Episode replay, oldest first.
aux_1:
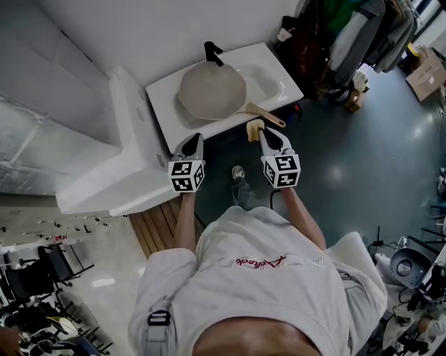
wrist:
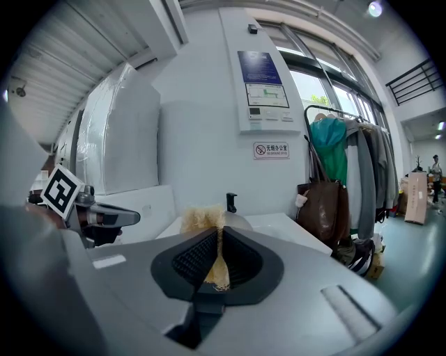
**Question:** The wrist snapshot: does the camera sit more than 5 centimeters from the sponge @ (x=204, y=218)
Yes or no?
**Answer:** yes

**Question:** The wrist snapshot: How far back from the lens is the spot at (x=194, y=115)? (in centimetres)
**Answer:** 67.0 centimeters

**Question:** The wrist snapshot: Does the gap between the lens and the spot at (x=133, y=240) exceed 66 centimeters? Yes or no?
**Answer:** no

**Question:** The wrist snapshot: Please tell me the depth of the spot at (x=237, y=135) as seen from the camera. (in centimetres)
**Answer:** 66.0 centimeters

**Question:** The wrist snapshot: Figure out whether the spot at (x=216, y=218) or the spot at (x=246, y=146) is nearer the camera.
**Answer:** the spot at (x=216, y=218)

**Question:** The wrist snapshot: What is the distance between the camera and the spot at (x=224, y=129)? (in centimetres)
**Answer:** 66.4 centimeters

